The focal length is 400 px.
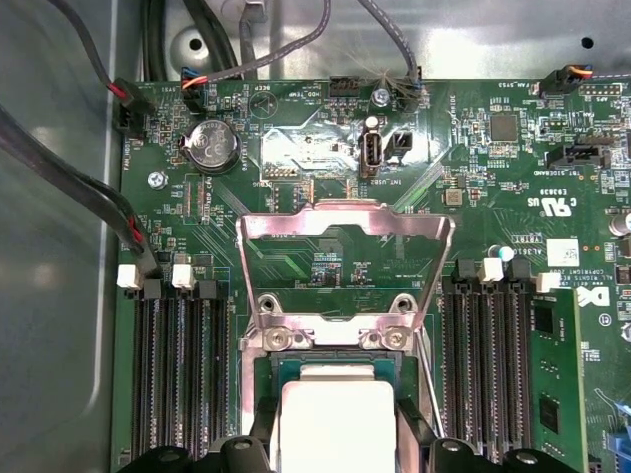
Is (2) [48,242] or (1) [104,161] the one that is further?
(1) [104,161]

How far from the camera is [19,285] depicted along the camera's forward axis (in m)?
0.117

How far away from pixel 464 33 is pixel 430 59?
0.021 m

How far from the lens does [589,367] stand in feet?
0.520

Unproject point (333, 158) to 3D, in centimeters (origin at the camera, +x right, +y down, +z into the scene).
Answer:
(0.8, -3.3, 16.7)

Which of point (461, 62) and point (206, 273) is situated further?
point (461, 62)

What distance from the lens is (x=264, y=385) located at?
6.10 inches

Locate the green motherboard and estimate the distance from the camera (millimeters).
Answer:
(494,194), 165 millimeters

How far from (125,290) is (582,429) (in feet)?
0.539

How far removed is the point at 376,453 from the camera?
147mm

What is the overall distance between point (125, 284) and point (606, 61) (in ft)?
0.760

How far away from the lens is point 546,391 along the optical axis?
14.3 cm

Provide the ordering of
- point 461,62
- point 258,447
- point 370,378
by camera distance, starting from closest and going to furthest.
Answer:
point 258,447, point 370,378, point 461,62

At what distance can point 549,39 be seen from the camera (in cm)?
18.5

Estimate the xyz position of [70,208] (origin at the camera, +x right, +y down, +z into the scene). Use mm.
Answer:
(-88, -10, 140)

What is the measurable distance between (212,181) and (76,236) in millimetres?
55

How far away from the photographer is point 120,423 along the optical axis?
0.509 ft

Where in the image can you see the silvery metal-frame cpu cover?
(295, 227)

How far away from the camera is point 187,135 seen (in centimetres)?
16.2
